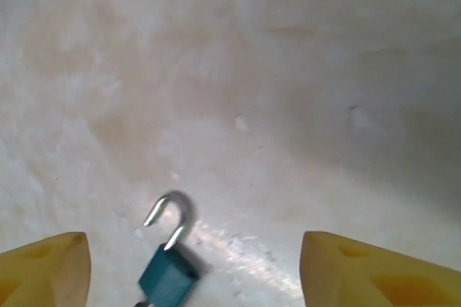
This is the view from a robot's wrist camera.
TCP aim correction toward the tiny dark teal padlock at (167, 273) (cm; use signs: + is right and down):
[-1.2, 8.2]
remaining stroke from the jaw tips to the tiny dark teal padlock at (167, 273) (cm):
6.4
